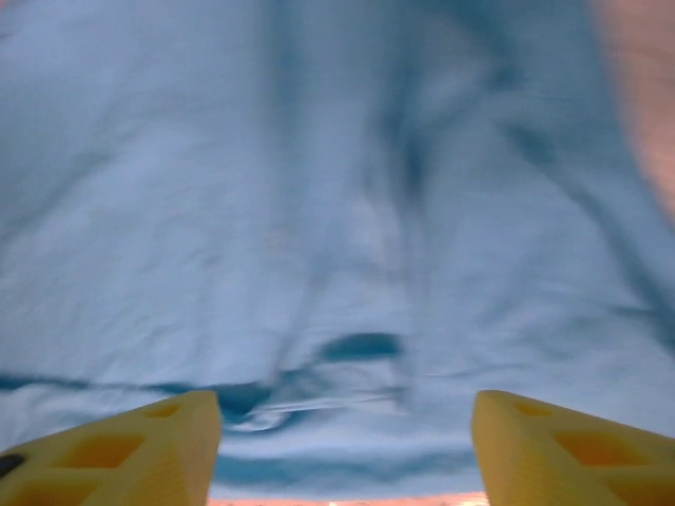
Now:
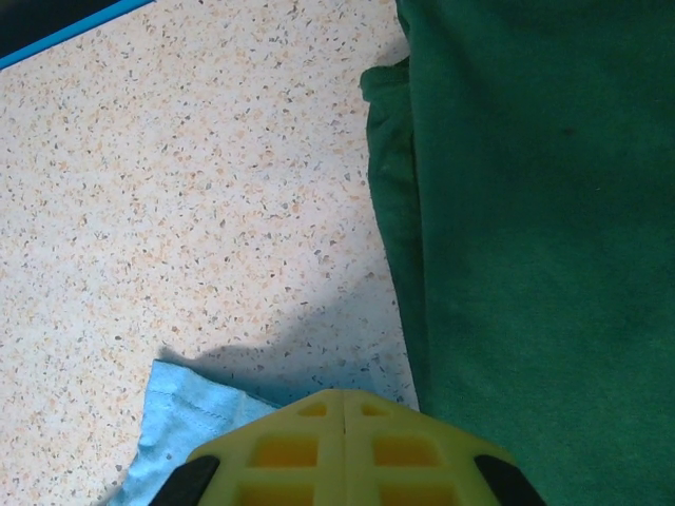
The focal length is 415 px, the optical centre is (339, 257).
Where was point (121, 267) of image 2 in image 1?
out of view
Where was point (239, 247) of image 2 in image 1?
out of view
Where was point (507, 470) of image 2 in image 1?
on the gripper
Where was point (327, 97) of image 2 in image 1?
out of view
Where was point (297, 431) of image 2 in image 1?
on the gripper
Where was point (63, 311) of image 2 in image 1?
out of view
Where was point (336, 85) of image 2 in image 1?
out of view
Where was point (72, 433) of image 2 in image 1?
out of view
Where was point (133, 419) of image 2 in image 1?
out of view
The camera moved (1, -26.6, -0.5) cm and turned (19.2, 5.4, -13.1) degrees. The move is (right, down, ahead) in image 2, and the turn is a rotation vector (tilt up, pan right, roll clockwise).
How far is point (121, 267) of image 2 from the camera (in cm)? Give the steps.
Match in image 1: out of view, so can't triangulate
Estimated depth ≈ 22.7 cm
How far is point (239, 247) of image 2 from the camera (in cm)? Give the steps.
Match in image 1: out of view, so can't triangulate
Estimated depth ≈ 20.1 cm
